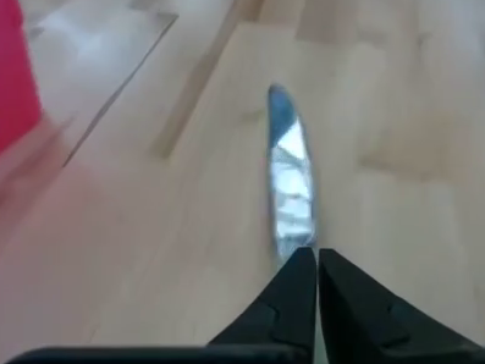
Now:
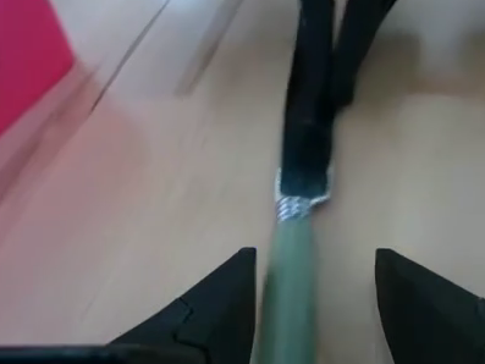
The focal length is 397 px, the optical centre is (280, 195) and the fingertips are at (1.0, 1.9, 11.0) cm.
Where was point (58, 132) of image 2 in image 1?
[29, 183]
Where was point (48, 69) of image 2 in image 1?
[18, 122]
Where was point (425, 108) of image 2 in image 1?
[371, 181]
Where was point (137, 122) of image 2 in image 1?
[114, 179]
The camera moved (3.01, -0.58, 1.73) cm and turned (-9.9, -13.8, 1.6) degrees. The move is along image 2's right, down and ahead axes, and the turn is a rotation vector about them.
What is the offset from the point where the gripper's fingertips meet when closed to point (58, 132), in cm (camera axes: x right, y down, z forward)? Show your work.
Same point in image 1: (29, 183)
Lens distortion: small
Corrected for the turn = (29, 183) rotated by (9.9, 13.8, -1.6) degrees = (143, 123)
Shift in x = 143 - 58 = 85 px
Pixels from centre = 143 - 280 = -137 px
Depth = (focal length · move right - pixels from centre · move ahead) / shift = (397 · 3.01 - (-137) · 1.73) / 85 = (1194.97 - (-237.01)) / 85 = 1431.98 / 85 = 16.8 cm
Right of the camera = (x - centre x) · depth / focal length = (58 - 280) · 16.8 / 397 = -9.4 cm
Down from the camera = (y - centre y) · depth / focal length = (132 - 195) · 16.8 / 397 = -2.7 cm
Offset = (right, down, depth) - fingertips = (-9.4, -2.7, 16.8) - (1.0, 1.9, 11.0) = (-10.4, -4.6, 5.8) cm
Would the fingertips close on that exact spot? no
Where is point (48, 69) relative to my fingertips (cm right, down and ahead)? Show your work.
Same point in image 1: (18, 122)
Lens distortion: small
Corrected for the turn = (18, 122) rotated by (9.9, 13.8, -1.6) degrees = (128, 67)
Shift in x = 128 - 48 = 80 px
Pixels from centre = 128 - 280 = -152 px
Depth = (focal length · move right - pixels from centre · move ahead) / shift = (397 · 3.01 - (-152) · 1.73) / 80 = (1194.97 - (-262.96)) / 80 = 1457.93 / 80 = 18.2 cm
Right of the camera = (x - centre x) · depth / focal length = (48 - 280) · 18.2 / 397 = -10.6 cm
Down from the camera = (y - centre y) · depth / focal length = (69 - 195) · 18.2 / 397 = -5.8 cm
Offset = (right, down, depth) - fingertips = (-10.6, -5.8, 18.2) - (1.0, 1.9, 11.0) = (-11.6, -7.7, 7.2) cm
Would the fingertips close on that exact spot? no
